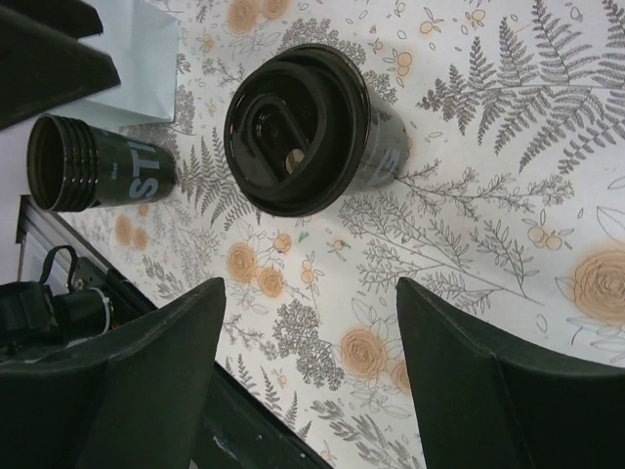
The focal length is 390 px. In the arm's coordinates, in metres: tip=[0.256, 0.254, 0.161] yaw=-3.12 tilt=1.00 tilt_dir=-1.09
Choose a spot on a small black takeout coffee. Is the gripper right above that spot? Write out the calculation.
Small black takeout coffee: pixel (313, 137)
Spot straight below the gripper: (431, 263)
Gap right in the picture ≈ -0.022 m
Gap up in the picture ≈ 0.067 m
Picture right, in the arm's axes = (cos(yaw), sin(yaw)) = (cos(-3.12), sin(-3.12)) = (-1.000, -0.022)
Picture up, in the arm's axes = (-sin(yaw), cos(yaw)) = (0.022, -1.000)
Move = gap right * picture right + gap up * picture up = -0.022 * (-1.000, -0.022) + 0.067 * (0.022, -1.000) = (0.023, -0.067) m
Target = tip + move = (0.256, 0.254) + (0.023, -0.067) = (0.279, 0.187) m
Distance to move = sqrt(0.023^2 + (-0.067)^2) = 0.071 m
Lined up (within 0.02 m)? 0.071 >= 0.02, so no
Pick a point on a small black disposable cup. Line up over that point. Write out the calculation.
Small black disposable cup: pixel (83, 166)
Spot straight below the gripper: (431, 263)
Gap right in the picture ≈ -0.269 m
Gap up in the picture ≈ 0.079 m
Picture right, in the arm's axes = (cos(yaw), sin(yaw)) = (cos(-3.12), sin(-3.12)) = (-1.000, -0.022)
Picture up, in the arm's axes = (-sin(yaw), cos(yaw)) = (0.022, -1.000)
Move = gap right * picture right + gap up * picture up = -0.269 * (-1.000, -0.022) + 0.079 * (0.022, -1.000) = (0.271, -0.073) m
Target = tip + move = (0.256, 0.254) + (0.271, -0.073) = (0.527, 0.181) m
Distance to move = sqrt(0.271^2 + (-0.073)^2) = 0.281 m
Lined up before the move (within 0.02 m)? 0.281 >= 0.02, so no
